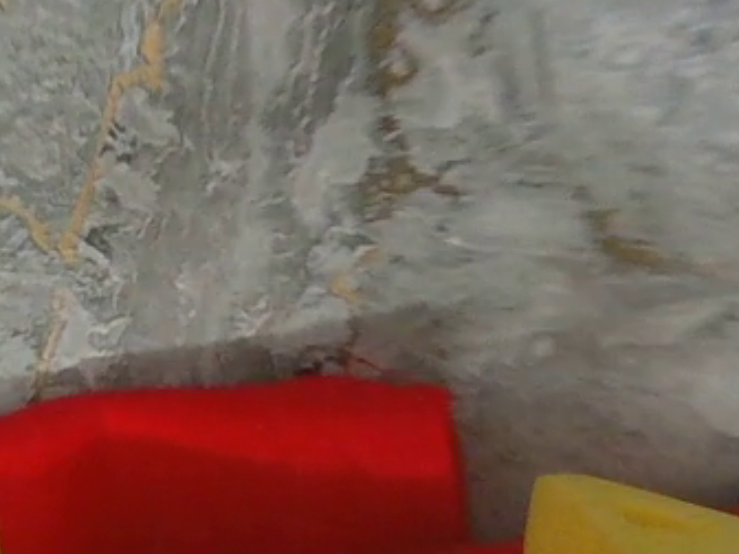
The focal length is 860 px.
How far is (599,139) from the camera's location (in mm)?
103

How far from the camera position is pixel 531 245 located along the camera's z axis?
0.11 meters

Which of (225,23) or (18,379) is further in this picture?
(18,379)

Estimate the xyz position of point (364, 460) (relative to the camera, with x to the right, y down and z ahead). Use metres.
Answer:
(-0.001, 0.023, 0.110)

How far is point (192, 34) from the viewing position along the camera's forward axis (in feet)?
0.32

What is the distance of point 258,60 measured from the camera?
100 millimetres

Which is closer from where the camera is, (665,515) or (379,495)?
(665,515)

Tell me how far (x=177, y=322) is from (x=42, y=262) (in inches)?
0.78

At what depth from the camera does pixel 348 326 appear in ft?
0.37

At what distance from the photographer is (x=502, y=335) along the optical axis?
0.370ft

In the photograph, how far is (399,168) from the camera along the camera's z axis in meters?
0.10

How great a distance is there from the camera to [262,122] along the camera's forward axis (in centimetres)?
10.3

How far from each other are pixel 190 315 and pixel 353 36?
1.67 inches

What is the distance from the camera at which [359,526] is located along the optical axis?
11.2 centimetres

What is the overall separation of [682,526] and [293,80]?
61 millimetres

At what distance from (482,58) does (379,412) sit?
45 mm

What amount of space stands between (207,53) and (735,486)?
0.09 metres

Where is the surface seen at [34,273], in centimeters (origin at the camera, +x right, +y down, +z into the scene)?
(-4.5, 0.0, 11.2)

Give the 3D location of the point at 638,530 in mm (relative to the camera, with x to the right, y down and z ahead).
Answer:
(24, 22, 83)

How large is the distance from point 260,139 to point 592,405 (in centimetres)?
5.4
